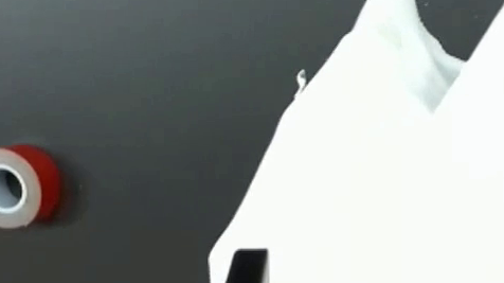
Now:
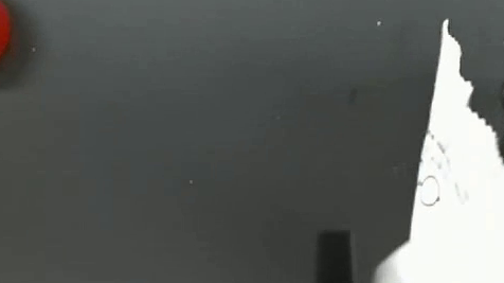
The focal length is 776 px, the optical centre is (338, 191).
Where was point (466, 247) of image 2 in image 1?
[269, 201]
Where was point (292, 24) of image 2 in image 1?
[263, 106]
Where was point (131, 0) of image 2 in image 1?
[140, 127]
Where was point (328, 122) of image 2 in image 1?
hidden
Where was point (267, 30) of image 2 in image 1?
[246, 117]
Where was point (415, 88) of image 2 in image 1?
hidden
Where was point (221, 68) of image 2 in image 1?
[221, 158]
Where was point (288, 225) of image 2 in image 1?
hidden
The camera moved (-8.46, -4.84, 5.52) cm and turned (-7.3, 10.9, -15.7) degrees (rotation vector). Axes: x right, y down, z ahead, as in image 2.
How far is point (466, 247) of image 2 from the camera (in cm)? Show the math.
Same point in image 1: (269, 201)
Lens distortion: small
Corrected for the turn = (269, 201) rotated by (7.3, -10.9, 15.7) degrees = (130, 60)
Shift in x = 130 - 466 = -336 px
Pixels from centre = 130 - 338 = -208 px
Depth = (focal length * move right - pixels from centre * move ahead) / shift = (776 * (-8.46) - (-208) * 5.52) / (-336) = (-6564.96 - (-1148.16)) / (-336) = -5416.8 / (-336) = 16.1 cm
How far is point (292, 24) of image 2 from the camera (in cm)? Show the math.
Same point in image 1: (263, 106)
Lens distortion: small
Corrected for the turn = (263, 106) rotated by (7.3, -10.9, 15.7) degrees = (149, -39)
Shift in x = 149 - 292 = -143 px
Pixels from centre = 149 - 338 = -189 px
Depth = (focal length * move right - pixels from centre * move ahead) / shift = (776 * (-8.46) - (-189) * 5.52) / (-143) = (-6564.96 - (-1043.28)) / (-143) = -5521.68 / (-143) = 38.6 cm
